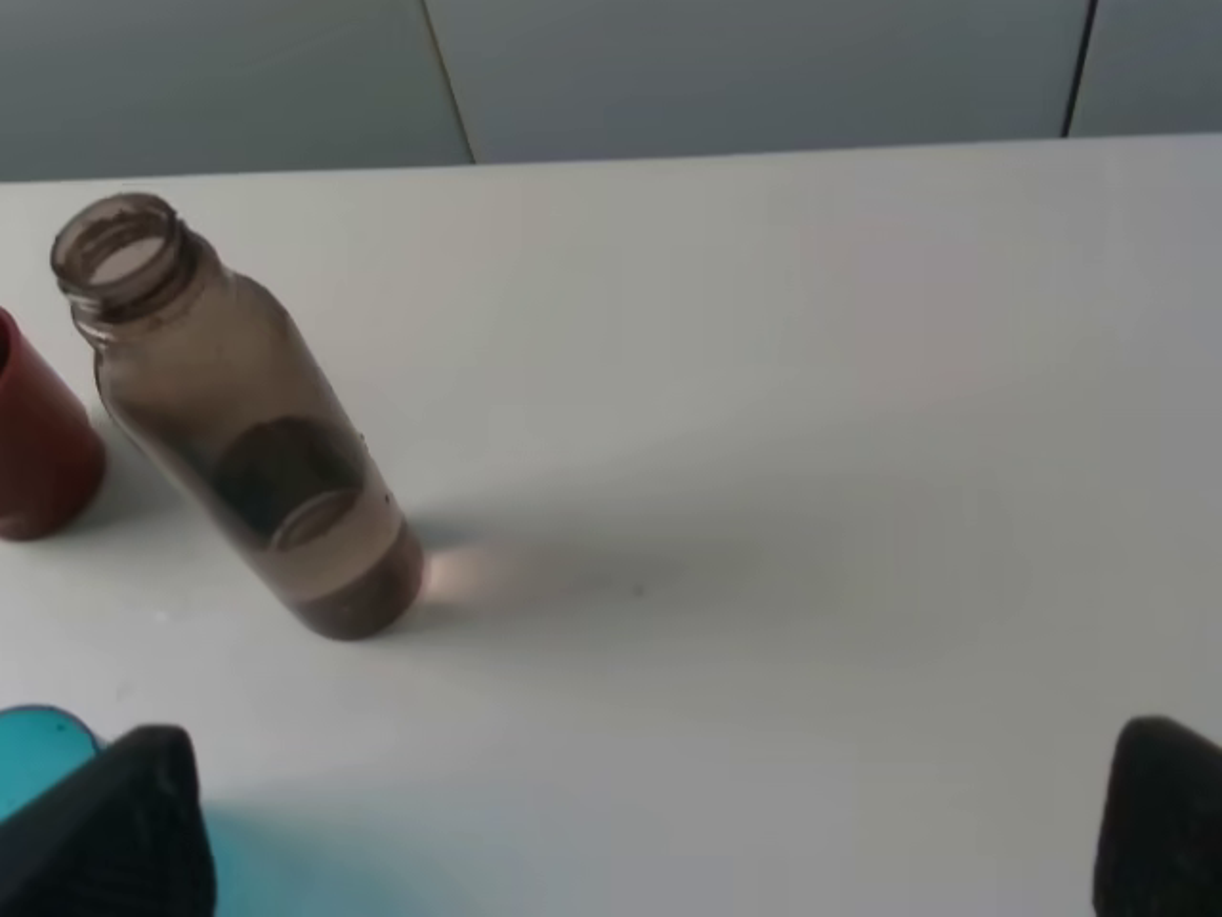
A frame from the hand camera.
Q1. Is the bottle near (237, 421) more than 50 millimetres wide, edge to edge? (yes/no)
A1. yes

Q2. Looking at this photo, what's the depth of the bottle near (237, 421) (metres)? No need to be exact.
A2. In camera coordinates, the bottle near (237, 421) has a depth of 0.38 metres.

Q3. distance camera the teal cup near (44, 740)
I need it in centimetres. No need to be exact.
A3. The camera sees the teal cup near (44, 740) at a depth of 41 centimetres.

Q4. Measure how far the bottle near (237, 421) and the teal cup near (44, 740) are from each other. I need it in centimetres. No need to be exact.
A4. The 3D distance between the bottle near (237, 421) and the teal cup near (44, 740) comes to 14 centimetres.

